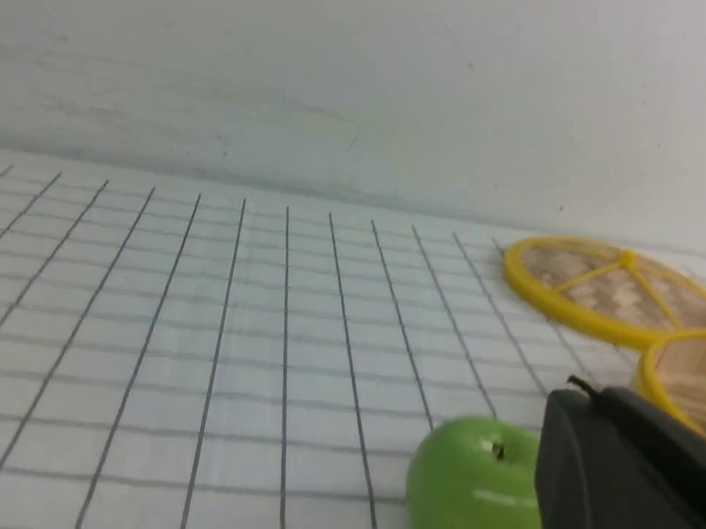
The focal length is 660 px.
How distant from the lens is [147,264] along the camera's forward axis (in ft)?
1.823

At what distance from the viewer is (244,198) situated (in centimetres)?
73.4

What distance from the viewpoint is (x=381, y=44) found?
28.38 inches

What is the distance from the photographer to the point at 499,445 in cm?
32.2

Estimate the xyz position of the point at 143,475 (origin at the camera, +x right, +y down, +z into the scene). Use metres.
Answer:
(-0.110, 0.112, 0.347)

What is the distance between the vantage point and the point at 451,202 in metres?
0.817

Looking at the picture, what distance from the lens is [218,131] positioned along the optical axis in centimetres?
74.8

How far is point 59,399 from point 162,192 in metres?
0.352

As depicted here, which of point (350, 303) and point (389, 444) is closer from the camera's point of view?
point (389, 444)

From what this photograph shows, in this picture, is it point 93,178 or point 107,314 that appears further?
point 93,178

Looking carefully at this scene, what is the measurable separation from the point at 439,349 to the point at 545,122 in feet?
1.244

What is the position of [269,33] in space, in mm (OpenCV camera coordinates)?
(-88, -245, 705)

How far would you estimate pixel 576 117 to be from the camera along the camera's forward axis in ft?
2.566

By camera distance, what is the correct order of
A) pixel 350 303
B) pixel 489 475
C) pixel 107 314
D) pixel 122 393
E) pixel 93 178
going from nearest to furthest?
pixel 489 475
pixel 122 393
pixel 107 314
pixel 350 303
pixel 93 178

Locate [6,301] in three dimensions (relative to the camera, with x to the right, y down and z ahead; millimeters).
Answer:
(-245, 26, 464)

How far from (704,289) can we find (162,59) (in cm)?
62.0

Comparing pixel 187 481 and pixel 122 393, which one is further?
pixel 122 393

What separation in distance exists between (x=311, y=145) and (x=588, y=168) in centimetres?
33.6

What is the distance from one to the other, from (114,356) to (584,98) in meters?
0.596

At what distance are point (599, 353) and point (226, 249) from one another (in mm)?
339

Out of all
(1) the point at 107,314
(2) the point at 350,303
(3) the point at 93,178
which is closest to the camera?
(1) the point at 107,314

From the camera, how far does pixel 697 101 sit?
0.787 m

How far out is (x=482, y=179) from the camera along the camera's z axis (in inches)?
31.75
